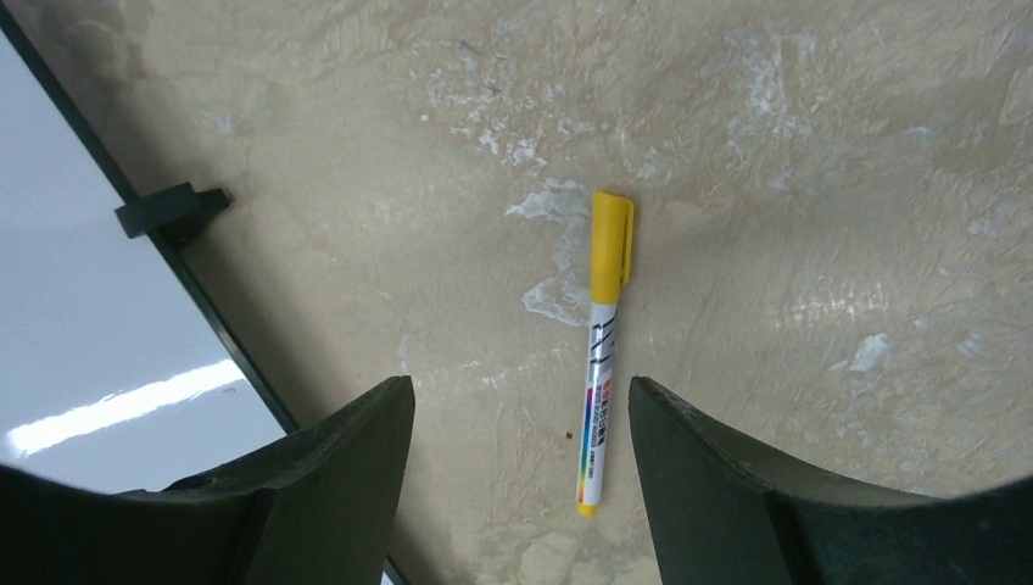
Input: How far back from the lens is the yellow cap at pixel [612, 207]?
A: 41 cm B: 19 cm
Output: B
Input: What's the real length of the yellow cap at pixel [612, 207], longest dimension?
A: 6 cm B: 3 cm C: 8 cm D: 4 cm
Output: D
